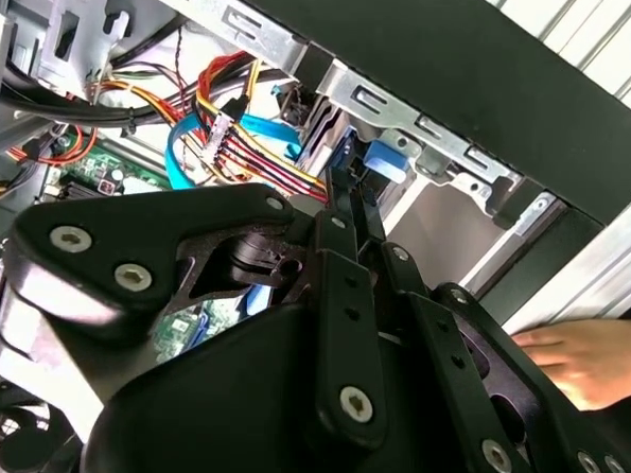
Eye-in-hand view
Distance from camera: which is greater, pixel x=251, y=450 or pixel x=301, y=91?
Pixel x=301, y=91 is more distant.

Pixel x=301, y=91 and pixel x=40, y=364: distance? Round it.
It's about 0.22 metres.

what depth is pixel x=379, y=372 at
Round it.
Estimated at 0.07 metres.

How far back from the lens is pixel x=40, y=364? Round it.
The depth is 0.07 metres.

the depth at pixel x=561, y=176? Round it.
The camera is 0.15 metres from pixel x=561, y=176.

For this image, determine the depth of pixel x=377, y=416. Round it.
Pixel x=377, y=416 sits about 0.07 metres away.

